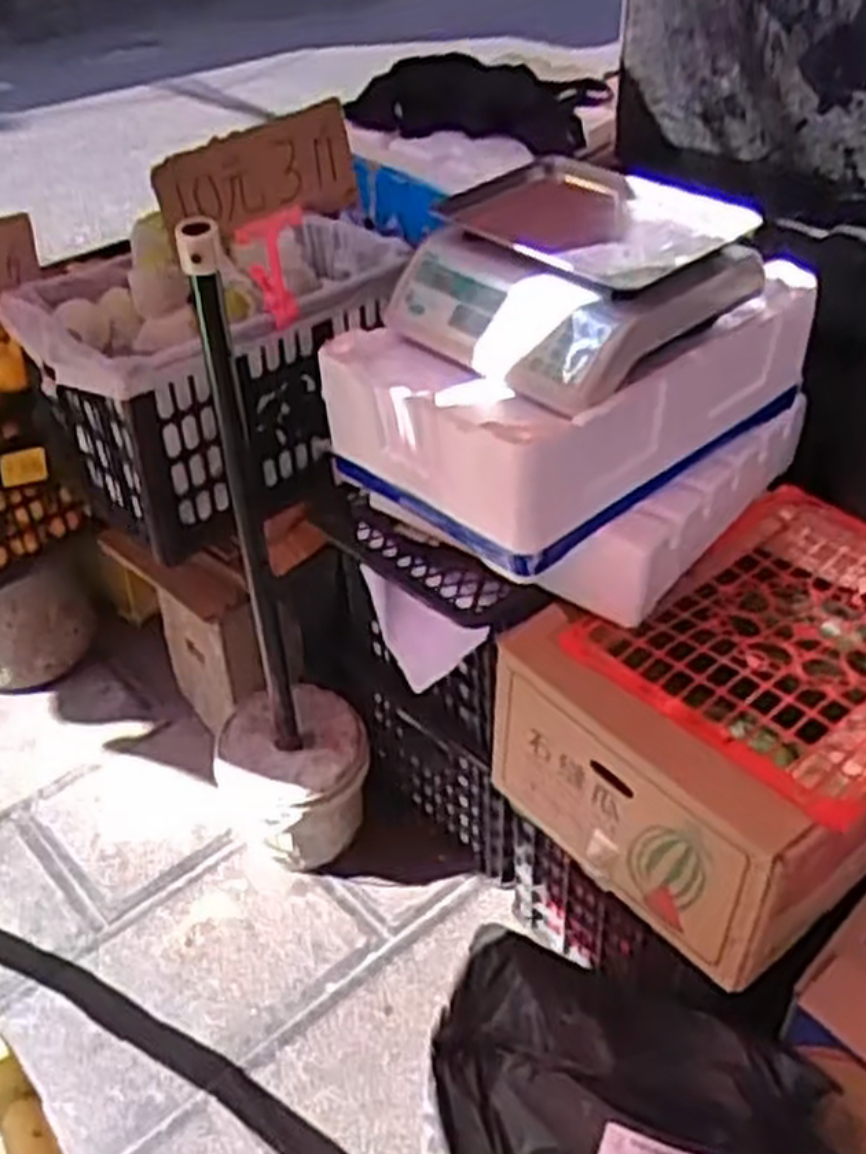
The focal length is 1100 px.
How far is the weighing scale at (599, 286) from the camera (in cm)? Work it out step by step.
Edge pixels: (446, 201), (701, 327)
True size ~ 34.1 cm
Size in pixels = sqrt((701 - 446)**2 + (327 - 201)**2) = 284 px
Distance = focal length * true size / size in pixels = 1100 * 34.1 / 284 = 132.1 cm
